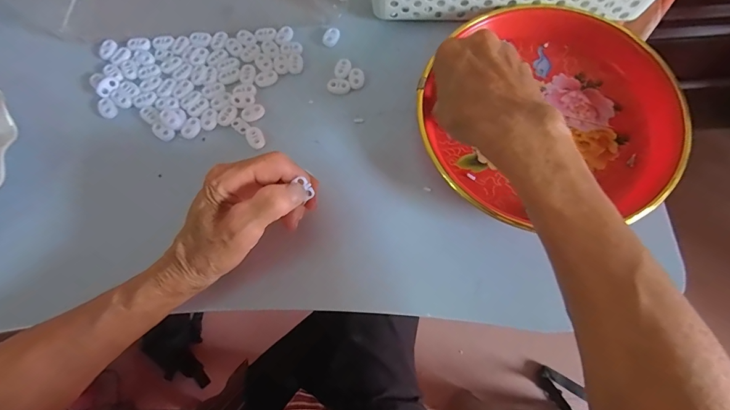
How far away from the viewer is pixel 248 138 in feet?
1.15

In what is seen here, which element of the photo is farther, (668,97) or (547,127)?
(668,97)

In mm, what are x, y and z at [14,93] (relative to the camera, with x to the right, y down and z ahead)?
(-342, -108, 362)

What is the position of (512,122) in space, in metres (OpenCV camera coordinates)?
(0.089, -0.050, 0.224)

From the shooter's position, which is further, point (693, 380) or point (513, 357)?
point (513, 357)

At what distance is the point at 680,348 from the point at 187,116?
393 millimetres

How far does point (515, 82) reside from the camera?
24.2cm

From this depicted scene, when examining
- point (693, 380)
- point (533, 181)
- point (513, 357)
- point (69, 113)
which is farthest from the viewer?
point (513, 357)

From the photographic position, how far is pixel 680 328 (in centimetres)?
17.2

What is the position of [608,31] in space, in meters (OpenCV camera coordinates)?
(0.226, -0.162, 0.345)

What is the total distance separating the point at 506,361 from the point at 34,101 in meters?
0.98

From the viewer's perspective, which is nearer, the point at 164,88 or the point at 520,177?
the point at 520,177

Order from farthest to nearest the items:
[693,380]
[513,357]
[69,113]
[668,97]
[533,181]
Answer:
[513,357] > [69,113] > [668,97] > [533,181] > [693,380]

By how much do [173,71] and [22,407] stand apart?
0.981ft

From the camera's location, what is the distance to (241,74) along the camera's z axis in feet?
1.21

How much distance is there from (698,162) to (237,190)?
5.741 ft

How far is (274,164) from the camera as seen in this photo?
262 mm

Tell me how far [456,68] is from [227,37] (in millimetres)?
252

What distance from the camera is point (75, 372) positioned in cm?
26.6

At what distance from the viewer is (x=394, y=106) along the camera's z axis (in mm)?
358

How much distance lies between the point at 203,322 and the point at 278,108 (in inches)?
32.22

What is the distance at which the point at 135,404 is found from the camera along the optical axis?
91.1 cm

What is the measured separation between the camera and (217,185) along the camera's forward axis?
25.5cm
